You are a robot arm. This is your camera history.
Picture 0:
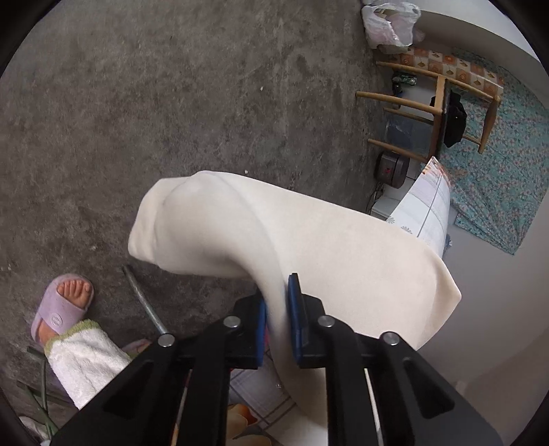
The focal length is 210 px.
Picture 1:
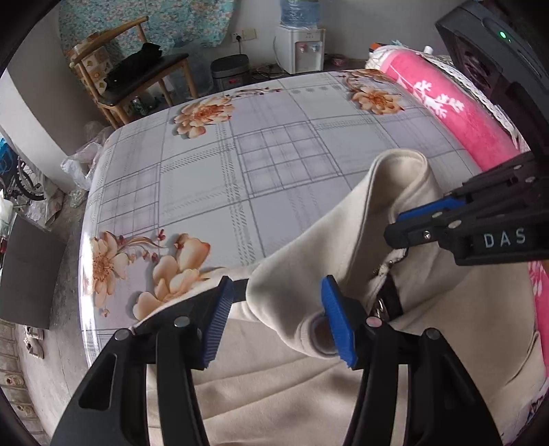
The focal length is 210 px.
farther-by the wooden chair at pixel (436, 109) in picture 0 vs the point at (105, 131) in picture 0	300 mm
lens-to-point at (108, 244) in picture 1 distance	189 mm
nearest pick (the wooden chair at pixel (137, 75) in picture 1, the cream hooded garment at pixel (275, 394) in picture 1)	the cream hooded garment
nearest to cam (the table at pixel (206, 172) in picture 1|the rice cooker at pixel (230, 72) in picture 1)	the table
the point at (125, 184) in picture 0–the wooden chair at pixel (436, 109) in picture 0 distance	1031 mm
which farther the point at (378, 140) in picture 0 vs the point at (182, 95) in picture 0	the point at (378, 140) in picture 0
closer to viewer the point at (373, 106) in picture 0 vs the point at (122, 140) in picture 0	the point at (122, 140) in picture 0
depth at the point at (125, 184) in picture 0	319 mm
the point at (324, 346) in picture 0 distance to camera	66 mm
